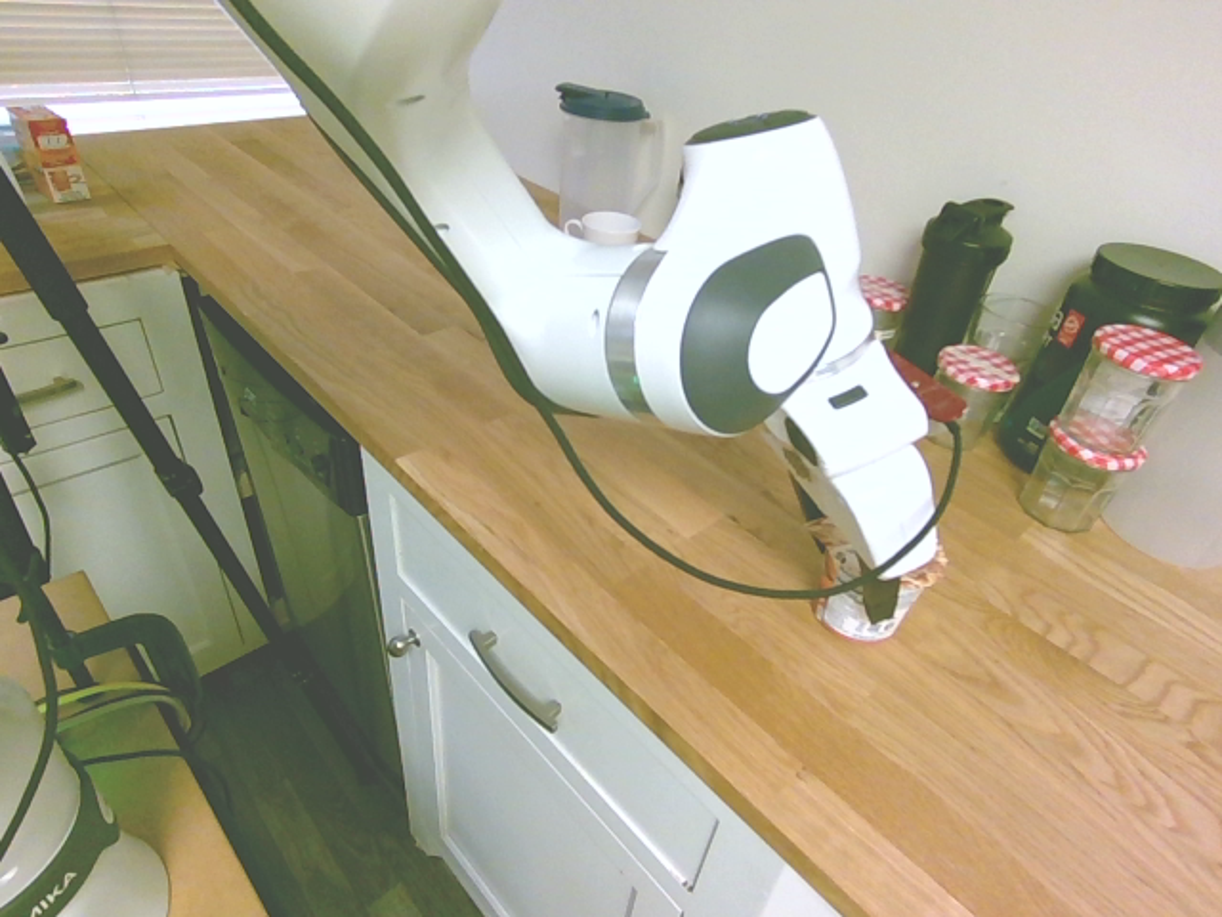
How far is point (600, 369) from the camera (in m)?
0.371
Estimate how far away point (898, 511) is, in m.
0.411
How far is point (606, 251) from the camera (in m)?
0.398
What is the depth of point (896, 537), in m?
0.417
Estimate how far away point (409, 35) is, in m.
0.225
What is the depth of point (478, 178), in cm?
35.4
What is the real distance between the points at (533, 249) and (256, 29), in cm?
17.4
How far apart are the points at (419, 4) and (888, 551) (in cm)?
34.7
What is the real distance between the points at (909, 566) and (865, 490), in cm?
5.9
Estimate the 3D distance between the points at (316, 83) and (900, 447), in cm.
31.9
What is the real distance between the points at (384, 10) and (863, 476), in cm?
31.4
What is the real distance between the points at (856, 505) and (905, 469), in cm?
3.3
